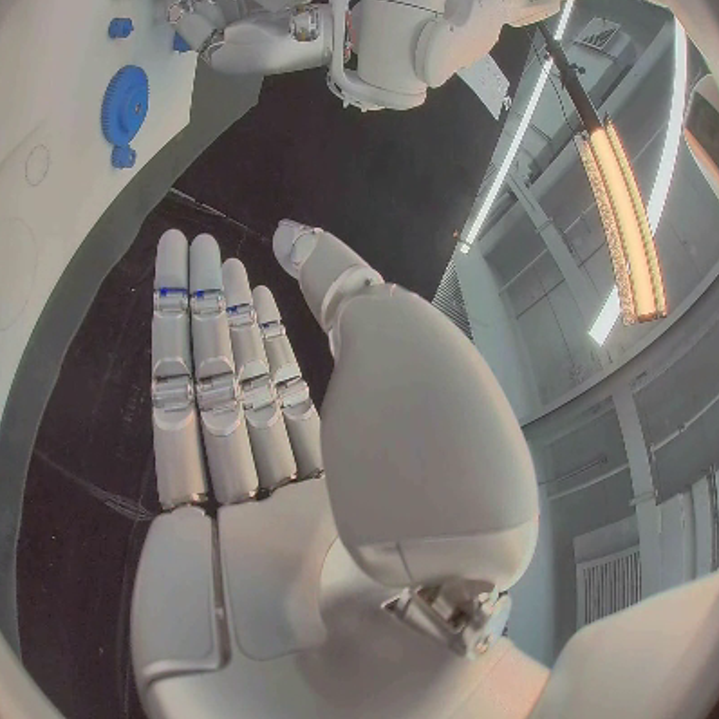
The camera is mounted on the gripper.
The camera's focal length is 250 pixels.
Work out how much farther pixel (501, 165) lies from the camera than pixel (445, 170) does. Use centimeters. 90.7 centimetres.
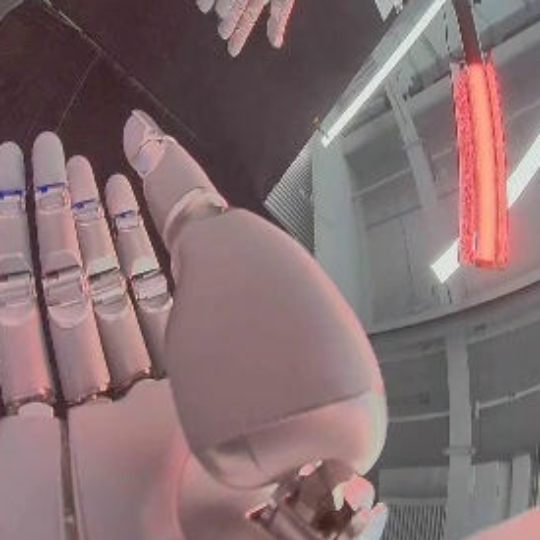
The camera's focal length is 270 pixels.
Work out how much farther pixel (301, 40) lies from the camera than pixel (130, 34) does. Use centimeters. 24.4 centimetres.
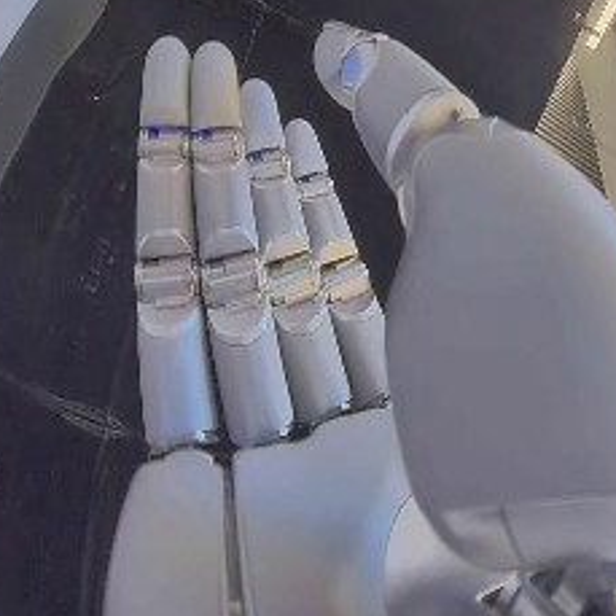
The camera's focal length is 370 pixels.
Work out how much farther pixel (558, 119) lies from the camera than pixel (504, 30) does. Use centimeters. 43.0 centimetres.
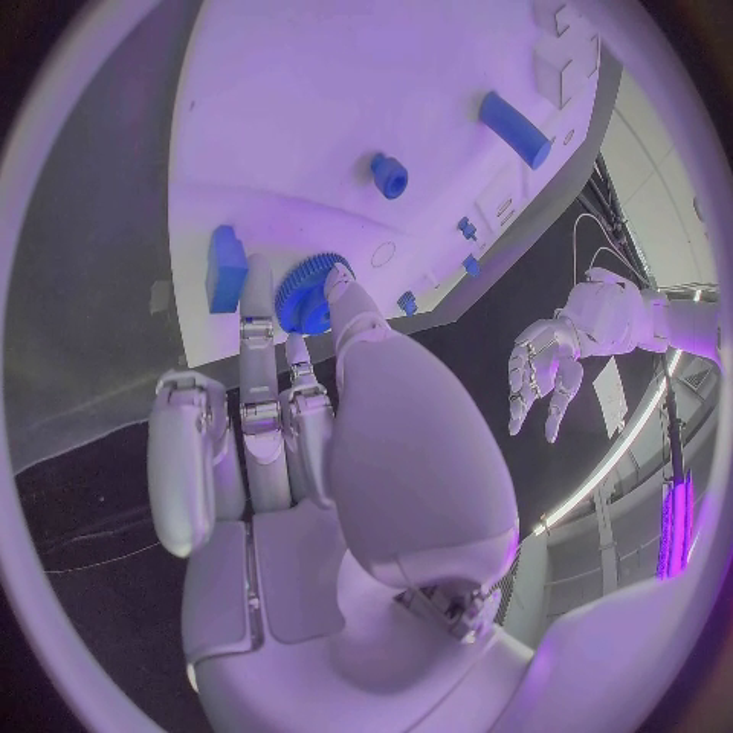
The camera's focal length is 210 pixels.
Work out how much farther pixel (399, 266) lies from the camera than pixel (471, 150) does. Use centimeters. 10.1 centimetres.
